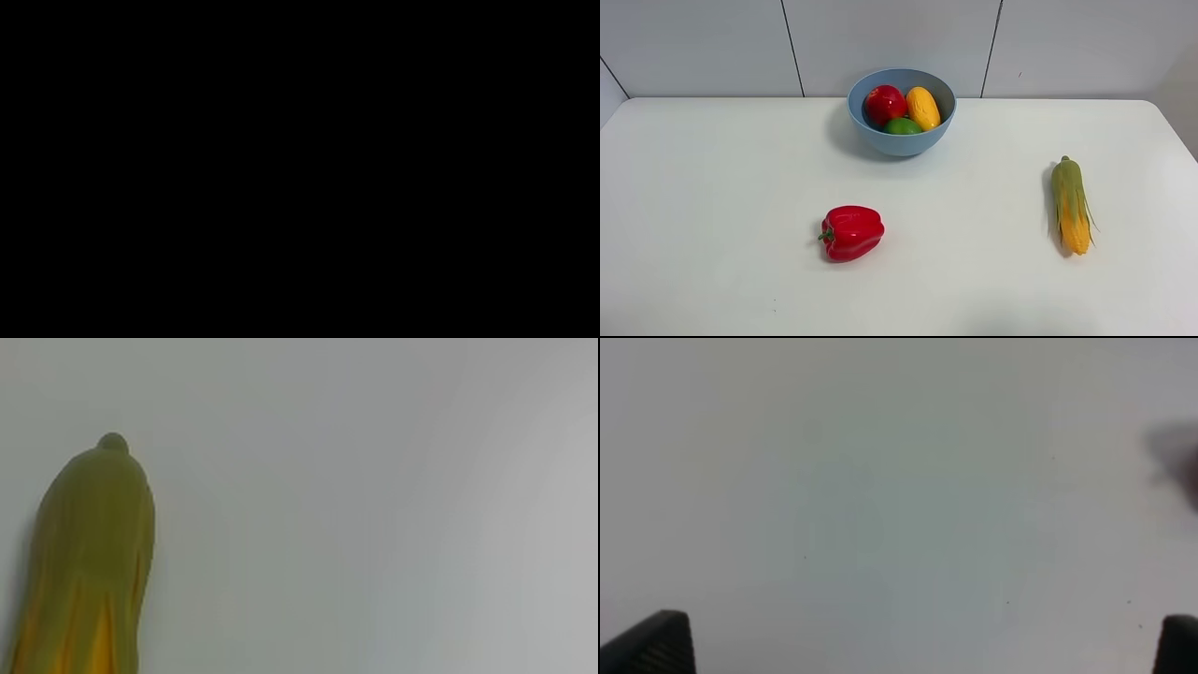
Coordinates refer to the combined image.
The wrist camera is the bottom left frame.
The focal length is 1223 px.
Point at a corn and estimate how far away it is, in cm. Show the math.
Pixel: (75, 657)
Edge pixels: (12, 642), (138, 654)
Span in the image = √((138 − 12)² + (654 − 642)²) = 127 px
Actual span ≈ 4.8 cm
Distance = focal length × actual span ÷ span in the image = 1223 × 4.8 ÷ 127 = 46.2 cm
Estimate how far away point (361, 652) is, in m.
0.494
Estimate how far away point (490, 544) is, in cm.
53.2
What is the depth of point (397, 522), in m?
0.541
